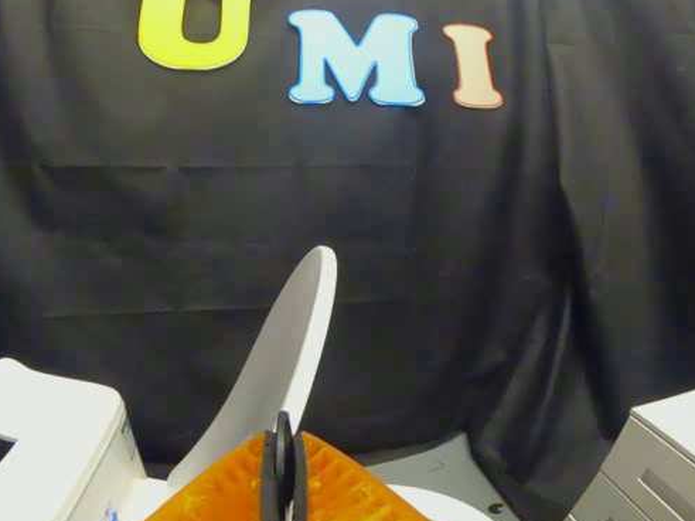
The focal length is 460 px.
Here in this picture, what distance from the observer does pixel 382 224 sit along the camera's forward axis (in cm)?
119.3

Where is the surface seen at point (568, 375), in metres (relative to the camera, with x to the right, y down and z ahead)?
(0.623, 0.369, 1.161)

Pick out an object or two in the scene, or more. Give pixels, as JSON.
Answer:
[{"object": "white toilet lid", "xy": [280, 360]}]

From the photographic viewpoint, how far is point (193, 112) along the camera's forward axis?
1005 mm

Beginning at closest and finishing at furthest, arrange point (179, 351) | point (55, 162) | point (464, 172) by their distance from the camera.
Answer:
point (55, 162), point (179, 351), point (464, 172)

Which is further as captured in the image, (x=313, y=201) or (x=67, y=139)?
(x=313, y=201)

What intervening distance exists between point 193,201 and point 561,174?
1025 mm

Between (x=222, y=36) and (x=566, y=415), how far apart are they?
4.802 ft

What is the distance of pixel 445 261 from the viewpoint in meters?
1.28

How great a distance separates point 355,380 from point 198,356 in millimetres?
424

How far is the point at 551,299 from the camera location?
1.26 m

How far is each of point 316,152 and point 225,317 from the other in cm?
51.9

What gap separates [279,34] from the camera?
105.2 centimetres

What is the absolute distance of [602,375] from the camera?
107.1 centimetres

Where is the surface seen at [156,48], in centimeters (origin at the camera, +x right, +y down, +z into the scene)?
(-45.2, -59.1, 94.6)

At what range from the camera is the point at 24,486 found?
266mm

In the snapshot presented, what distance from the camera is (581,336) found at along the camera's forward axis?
1.16 m

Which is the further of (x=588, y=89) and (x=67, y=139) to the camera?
(x=588, y=89)
